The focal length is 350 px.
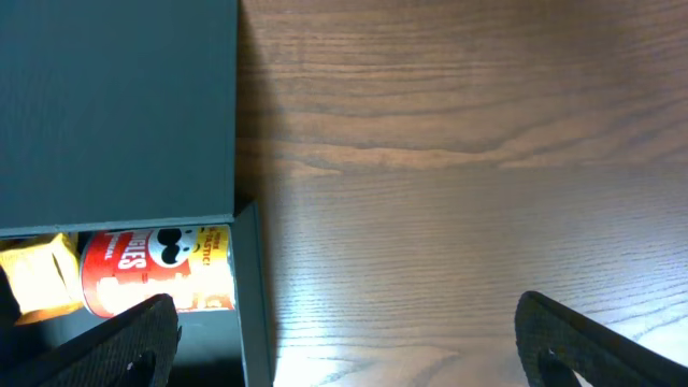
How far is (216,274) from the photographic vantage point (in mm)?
230

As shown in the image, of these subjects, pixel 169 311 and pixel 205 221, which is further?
pixel 205 221

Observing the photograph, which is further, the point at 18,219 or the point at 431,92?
the point at 431,92

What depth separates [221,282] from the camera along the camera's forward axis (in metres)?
0.231

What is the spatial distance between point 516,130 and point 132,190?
11.78 inches

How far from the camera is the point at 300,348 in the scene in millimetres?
322

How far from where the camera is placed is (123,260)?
0.748 ft

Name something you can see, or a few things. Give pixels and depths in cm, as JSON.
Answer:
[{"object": "can", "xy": [155, 270], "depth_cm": 22.8}]

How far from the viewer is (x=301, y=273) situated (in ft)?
1.015

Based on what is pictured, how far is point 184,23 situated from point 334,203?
180mm

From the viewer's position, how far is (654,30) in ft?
0.973

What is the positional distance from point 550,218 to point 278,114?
0.856 ft

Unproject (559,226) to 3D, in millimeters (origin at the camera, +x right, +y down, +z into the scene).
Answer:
(202, 32, 320)

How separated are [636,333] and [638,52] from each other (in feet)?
0.884

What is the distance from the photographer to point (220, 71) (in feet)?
0.796

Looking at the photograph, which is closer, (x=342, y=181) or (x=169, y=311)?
(x=169, y=311)

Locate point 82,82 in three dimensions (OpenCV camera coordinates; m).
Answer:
(-0.177, -0.075, 0.237)

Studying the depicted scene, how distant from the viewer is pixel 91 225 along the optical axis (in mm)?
207
